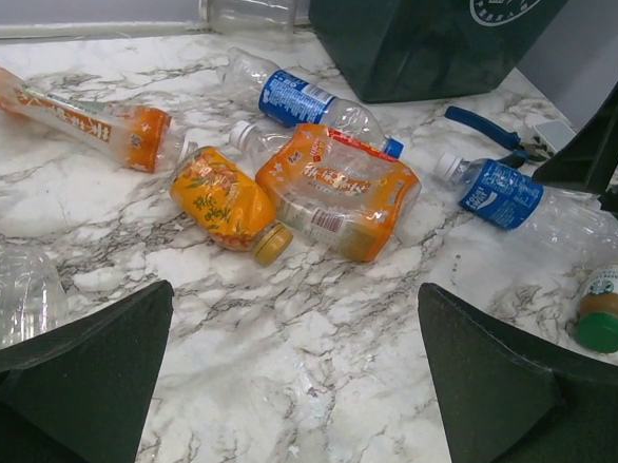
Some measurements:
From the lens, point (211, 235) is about 372 mm away.
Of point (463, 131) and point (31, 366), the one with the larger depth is point (463, 131).
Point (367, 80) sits 537 mm from the camera.
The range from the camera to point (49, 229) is 367 mm.
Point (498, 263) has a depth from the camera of 462 mm.
